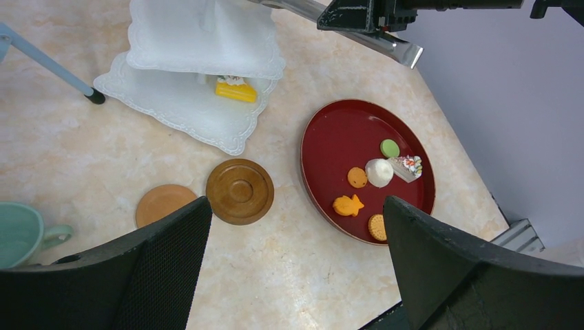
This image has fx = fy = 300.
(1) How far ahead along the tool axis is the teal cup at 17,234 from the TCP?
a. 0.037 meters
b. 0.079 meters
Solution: b
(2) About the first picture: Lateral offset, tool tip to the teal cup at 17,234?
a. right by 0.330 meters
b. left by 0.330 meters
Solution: b
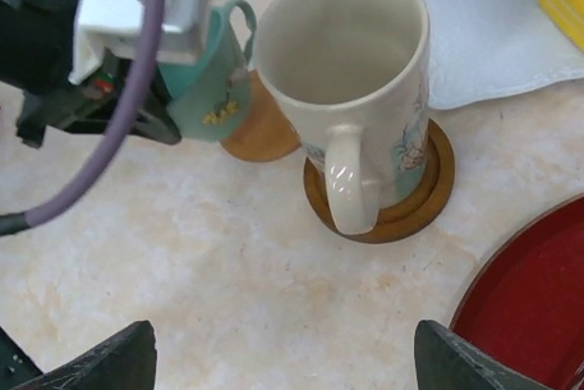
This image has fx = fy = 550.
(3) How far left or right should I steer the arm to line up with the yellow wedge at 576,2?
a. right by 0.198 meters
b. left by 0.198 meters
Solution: a
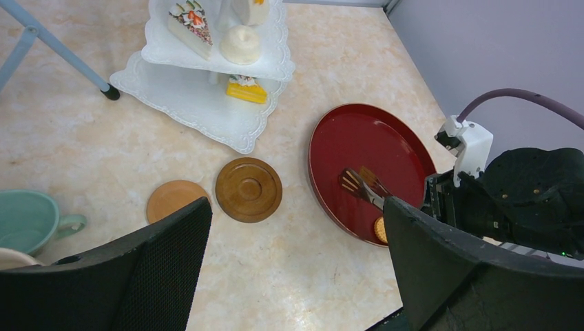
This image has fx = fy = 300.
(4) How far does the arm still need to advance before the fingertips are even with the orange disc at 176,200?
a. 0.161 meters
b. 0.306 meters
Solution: a
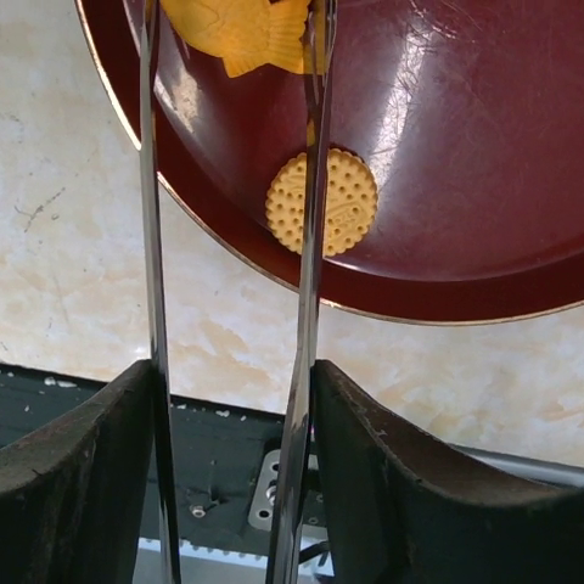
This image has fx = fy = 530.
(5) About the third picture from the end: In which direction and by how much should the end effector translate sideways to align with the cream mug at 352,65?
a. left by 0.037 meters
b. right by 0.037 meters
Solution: b
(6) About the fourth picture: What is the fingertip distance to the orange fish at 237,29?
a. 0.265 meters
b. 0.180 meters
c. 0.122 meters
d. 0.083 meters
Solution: c
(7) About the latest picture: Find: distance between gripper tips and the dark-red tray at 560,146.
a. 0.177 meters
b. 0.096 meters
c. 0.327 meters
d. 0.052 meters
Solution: a
